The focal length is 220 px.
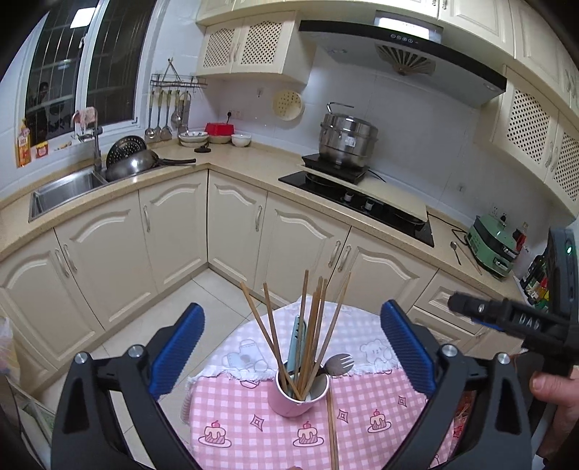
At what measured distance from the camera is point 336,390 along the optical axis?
1.199 ft

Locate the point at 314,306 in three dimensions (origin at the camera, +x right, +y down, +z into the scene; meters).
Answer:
(0.032, 0.090, 0.307)

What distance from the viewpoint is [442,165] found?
1025 millimetres

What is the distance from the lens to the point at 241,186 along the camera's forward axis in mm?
1056

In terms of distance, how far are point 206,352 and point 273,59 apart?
1632 millimetres

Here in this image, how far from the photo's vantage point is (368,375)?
1.309 feet

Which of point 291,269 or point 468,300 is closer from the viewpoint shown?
point 468,300

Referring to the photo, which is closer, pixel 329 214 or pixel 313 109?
pixel 329 214

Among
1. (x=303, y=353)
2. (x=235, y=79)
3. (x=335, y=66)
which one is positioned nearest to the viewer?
(x=303, y=353)

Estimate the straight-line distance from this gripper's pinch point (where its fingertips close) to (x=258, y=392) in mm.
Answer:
323

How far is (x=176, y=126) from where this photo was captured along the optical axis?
1294mm

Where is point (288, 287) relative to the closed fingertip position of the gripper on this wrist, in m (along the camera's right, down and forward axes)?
(-0.019, 0.212, 1.065)

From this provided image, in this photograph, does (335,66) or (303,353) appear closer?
(303,353)

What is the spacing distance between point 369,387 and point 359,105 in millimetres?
1373

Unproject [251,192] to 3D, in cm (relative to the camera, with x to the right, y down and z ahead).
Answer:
(-19.5, -24.0, 104.5)

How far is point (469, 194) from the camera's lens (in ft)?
3.268

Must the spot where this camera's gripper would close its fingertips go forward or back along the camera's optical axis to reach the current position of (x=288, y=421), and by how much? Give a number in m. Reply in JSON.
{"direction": "forward", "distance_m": 0.168}

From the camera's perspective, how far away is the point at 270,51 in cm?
89.9

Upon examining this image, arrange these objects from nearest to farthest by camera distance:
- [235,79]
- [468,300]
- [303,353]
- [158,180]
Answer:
[468,300] < [303,353] < [158,180] < [235,79]

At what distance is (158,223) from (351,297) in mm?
1014

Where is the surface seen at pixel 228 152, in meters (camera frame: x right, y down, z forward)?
(-0.406, -0.574, 1.311)

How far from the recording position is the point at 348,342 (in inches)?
18.36

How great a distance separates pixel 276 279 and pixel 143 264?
2.407 feet

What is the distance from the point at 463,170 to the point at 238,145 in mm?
1529

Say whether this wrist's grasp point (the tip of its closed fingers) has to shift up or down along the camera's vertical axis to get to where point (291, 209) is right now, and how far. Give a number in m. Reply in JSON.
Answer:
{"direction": "up", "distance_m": 0.177}

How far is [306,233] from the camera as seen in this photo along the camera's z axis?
0.989 meters

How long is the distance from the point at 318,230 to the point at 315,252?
4.43 inches
